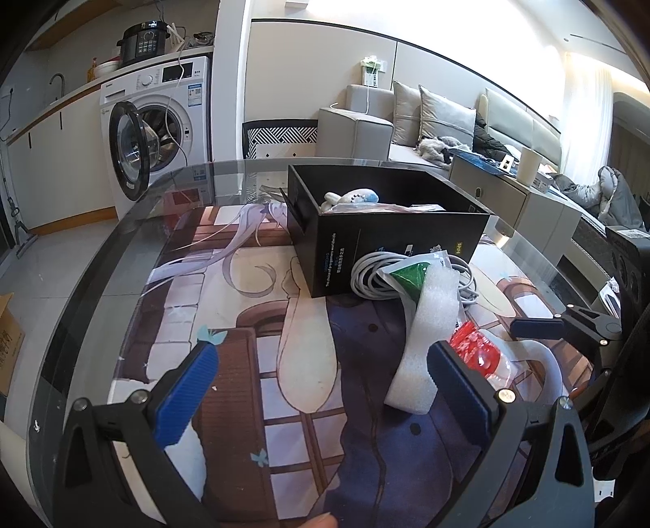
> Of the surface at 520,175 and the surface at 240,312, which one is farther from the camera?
The surface at 520,175
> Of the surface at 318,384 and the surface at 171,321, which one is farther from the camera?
The surface at 171,321
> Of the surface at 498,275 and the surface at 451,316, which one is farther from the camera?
The surface at 498,275
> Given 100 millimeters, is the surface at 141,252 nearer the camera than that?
No
